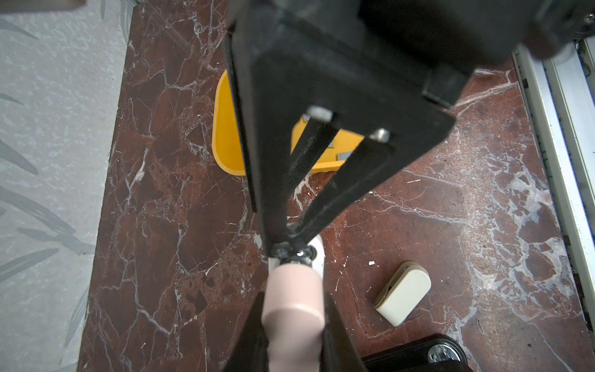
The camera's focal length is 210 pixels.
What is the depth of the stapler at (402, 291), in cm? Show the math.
Real size ≈ 6.2 cm
Edges: (383, 315), (423, 267)
Apparent size = √((423 - 383)² + (315 - 267)²) = 62 px
Depth = focal length · real size / apparent size = 210 · 6.2 / 62 = 21.0 cm
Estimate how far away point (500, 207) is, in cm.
22.4
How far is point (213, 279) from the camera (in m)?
0.321
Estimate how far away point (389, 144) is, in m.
0.066
